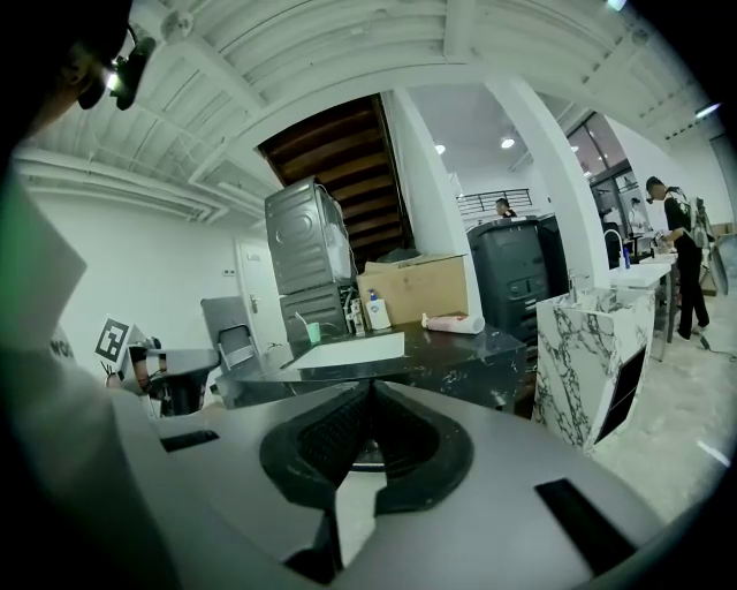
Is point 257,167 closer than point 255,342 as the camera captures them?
Yes

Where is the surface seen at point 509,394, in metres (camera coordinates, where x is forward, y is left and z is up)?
(0.325, -0.336, -0.241)

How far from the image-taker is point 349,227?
2.490 metres

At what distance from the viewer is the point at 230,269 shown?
2.203 meters

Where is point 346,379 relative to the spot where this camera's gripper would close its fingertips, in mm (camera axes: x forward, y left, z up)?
(291, 56, -151)

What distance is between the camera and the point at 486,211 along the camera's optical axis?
4074 mm

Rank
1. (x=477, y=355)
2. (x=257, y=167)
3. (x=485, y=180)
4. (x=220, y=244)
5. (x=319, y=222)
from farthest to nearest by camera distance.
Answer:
(x=485, y=180)
(x=220, y=244)
(x=257, y=167)
(x=319, y=222)
(x=477, y=355)

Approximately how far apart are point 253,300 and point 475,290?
3008 millimetres

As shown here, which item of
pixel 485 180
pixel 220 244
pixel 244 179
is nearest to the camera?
pixel 244 179

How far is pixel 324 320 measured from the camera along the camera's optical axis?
1.212 metres

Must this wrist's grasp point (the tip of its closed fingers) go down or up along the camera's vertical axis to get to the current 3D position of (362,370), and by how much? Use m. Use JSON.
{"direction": "down", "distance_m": 0.141}

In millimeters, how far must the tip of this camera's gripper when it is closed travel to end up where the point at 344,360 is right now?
470

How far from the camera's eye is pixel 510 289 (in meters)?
0.995

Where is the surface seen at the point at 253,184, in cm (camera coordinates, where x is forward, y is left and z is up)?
(182.5, 157.2, 148.0)

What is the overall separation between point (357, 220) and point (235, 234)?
2.029 m

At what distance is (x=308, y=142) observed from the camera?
4.603ft

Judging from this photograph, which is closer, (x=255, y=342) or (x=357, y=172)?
(x=357, y=172)

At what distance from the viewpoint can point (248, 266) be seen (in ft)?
8.330

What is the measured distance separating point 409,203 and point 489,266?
5.371ft

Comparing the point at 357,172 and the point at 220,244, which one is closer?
the point at 357,172

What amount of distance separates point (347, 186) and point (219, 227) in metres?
2.032

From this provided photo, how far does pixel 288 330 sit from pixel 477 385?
1.296 meters

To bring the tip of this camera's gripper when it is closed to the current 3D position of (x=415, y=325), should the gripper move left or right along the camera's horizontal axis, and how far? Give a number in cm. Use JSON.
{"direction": "right", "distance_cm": 20.1}

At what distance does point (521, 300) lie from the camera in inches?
38.44

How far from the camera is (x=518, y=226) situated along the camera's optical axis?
0.969 m

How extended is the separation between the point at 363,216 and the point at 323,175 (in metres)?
0.783

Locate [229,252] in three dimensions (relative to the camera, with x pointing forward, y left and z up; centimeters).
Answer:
(221.1, 219.5, 66.5)
